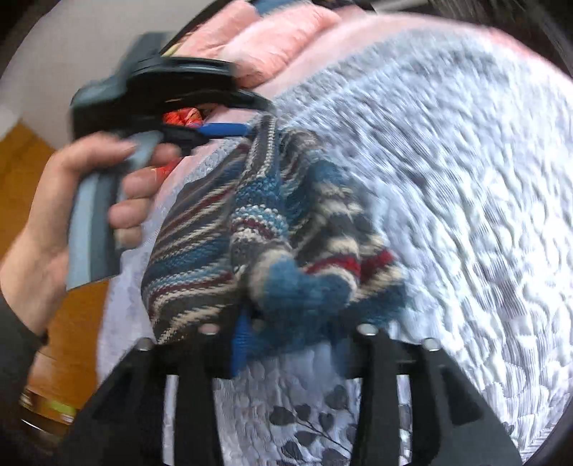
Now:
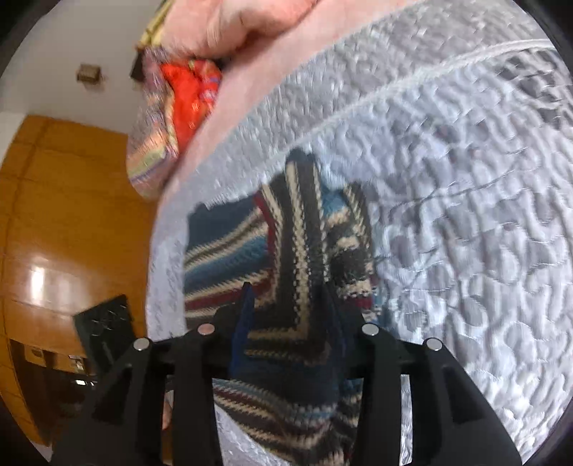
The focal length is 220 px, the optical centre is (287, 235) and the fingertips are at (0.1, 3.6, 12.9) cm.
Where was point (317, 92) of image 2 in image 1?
[287, 107]
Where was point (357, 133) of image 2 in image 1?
[313, 117]
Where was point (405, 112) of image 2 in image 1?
[345, 101]
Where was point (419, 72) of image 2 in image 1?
[352, 83]
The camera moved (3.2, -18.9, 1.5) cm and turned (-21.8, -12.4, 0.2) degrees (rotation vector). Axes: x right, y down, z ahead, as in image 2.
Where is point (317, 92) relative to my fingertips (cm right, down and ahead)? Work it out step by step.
In image 1: (287, 107)
Lens distortion: too large to triangulate
Estimated depth ≈ 23.4 cm
Right of the camera ≈ 3.8 cm
Down from the camera ≈ -18.1 cm
Offset = (right, down, depth) - fingertips = (3.8, -18.1, 23.4) - (0.1, 3.6, 12.9) = (3.7, -21.7, 10.5) cm
Would the fingertips close on that exact spot? no
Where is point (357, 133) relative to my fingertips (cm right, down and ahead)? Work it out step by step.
In image 1: (313, 117)
Lens distortion: too large to triangulate
Estimated depth ≈ 18.1 cm
Right of the camera ≈ 6.5 cm
Down from the camera ≈ -9.5 cm
Offset = (right, down, depth) - fingertips = (6.5, -9.5, 18.1) - (0.1, 3.6, 12.9) = (6.4, -13.1, 5.2) cm
Would the fingertips close on that exact spot? no
